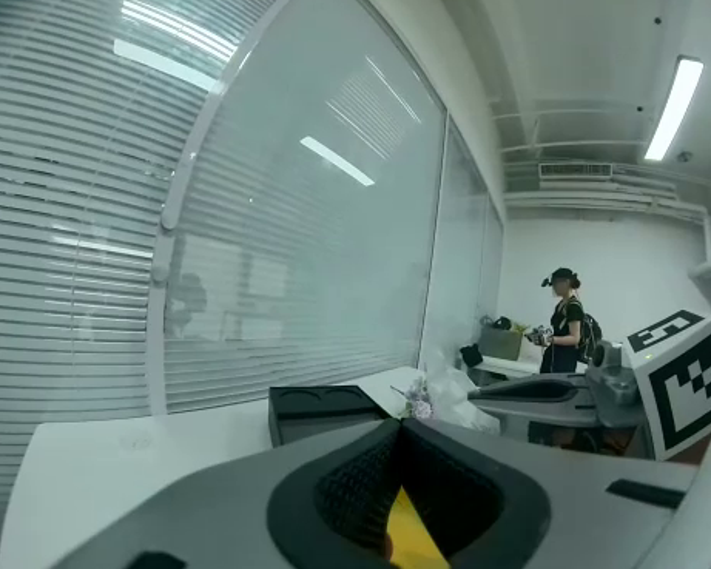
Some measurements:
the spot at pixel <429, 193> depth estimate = 1125 millimetres
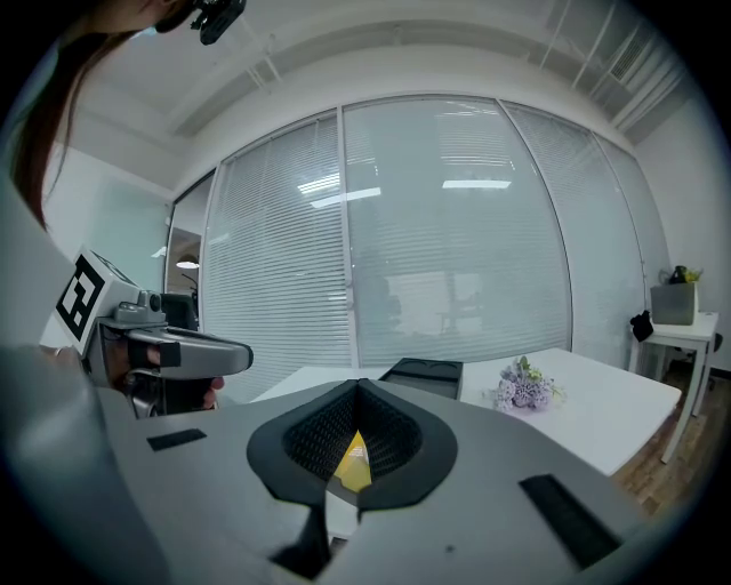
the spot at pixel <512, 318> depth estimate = 595 millimetres
